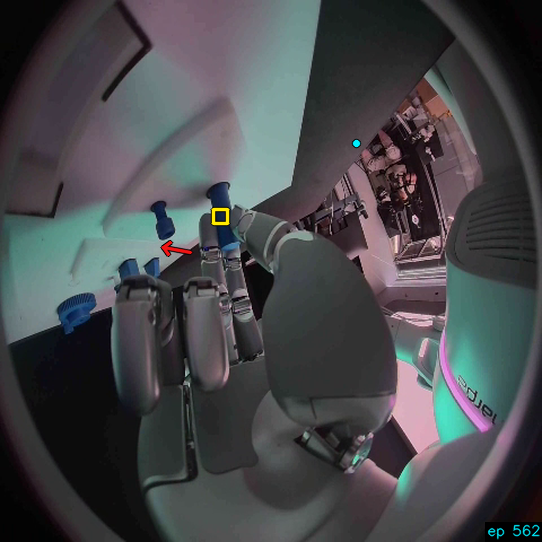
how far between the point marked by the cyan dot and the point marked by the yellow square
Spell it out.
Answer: twenty-two centimetres
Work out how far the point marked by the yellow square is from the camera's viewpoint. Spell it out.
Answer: twelve centimetres
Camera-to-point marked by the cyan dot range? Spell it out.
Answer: eighteen centimetres
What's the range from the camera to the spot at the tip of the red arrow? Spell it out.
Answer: fifteen centimetres
